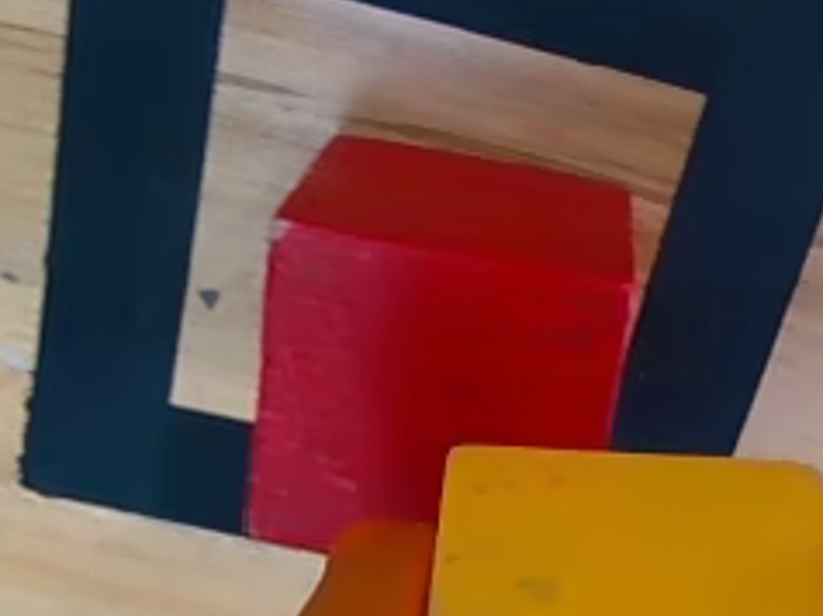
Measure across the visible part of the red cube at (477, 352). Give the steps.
Physical size ~ 4.0 cm
Endpoints: (260, 335), (625, 365)
Size in pixels = sqrt((625 - 260)**2 + (365 - 335)**2) = 366 px
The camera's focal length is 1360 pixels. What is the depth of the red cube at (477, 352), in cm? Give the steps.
Depth = focal length * physical size / size in pixels = 1360 * 4.0 / 366 = 14.9 cm
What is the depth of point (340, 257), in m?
0.14
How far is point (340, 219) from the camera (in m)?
0.15
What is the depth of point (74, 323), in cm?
19.2
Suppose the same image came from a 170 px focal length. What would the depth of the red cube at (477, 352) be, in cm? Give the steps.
Depth = focal length * physical size / size in pixels = 170 * 4.0 / 366 = 1.9 cm
